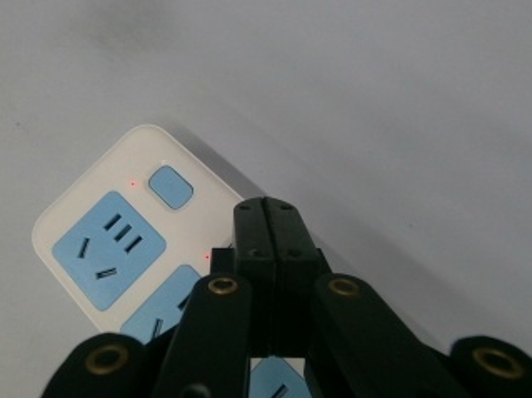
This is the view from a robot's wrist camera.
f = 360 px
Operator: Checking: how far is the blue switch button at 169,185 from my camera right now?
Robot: About 140 millimetres from the camera.
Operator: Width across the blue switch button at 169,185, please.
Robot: 11 millimetres
